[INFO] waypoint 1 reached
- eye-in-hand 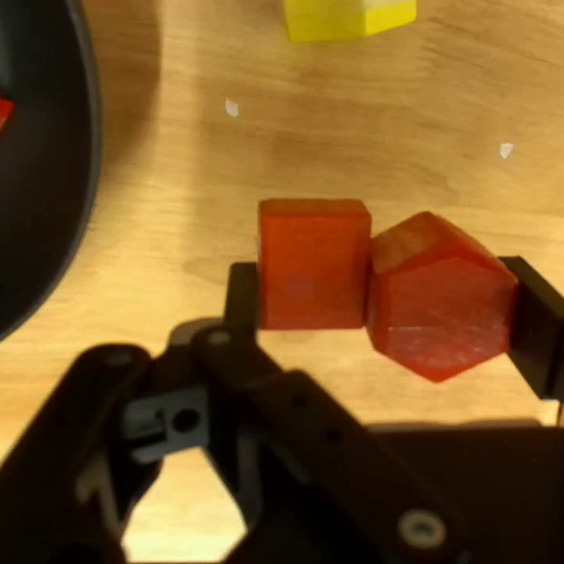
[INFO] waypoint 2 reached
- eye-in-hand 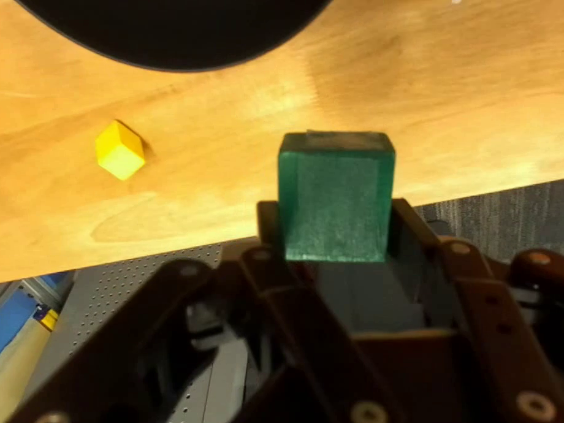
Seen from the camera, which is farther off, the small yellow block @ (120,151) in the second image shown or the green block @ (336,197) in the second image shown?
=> small yellow block
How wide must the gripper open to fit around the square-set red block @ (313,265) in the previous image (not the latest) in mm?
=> 28
